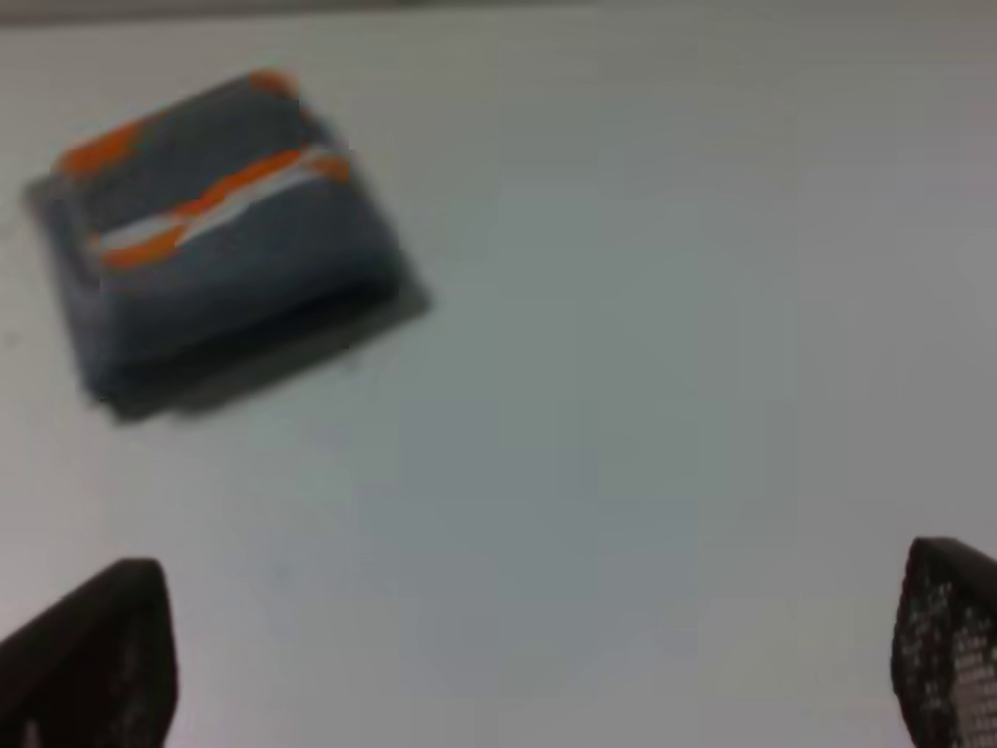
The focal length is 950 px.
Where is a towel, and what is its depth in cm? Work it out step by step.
Position in the image: (218, 240)
Endpoints: (58, 283), (351, 169)
Apparent size = √((351 − 58)² + (283 − 169)²) = 314 px
True size ≈ 16.7 cm
Distance = focal length × true size / apparent size = 950 × 16.7 / 314 = 50.5 cm
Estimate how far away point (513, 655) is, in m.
0.404
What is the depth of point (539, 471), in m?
0.453
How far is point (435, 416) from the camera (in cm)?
47.2
